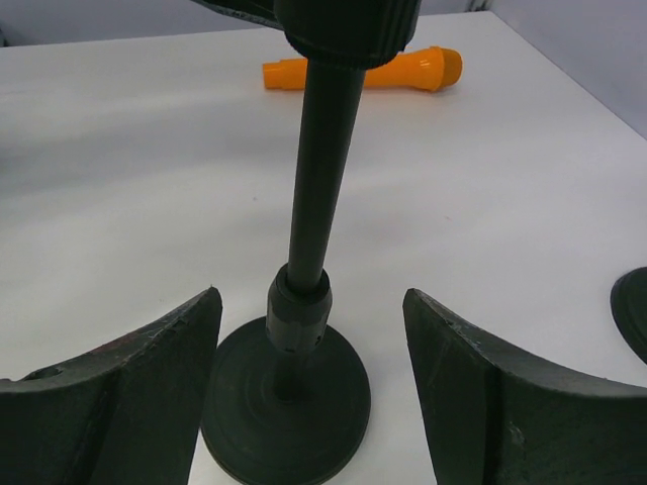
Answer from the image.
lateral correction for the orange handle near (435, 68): right by 13 centimetres
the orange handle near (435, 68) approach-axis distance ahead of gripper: 36 centimetres
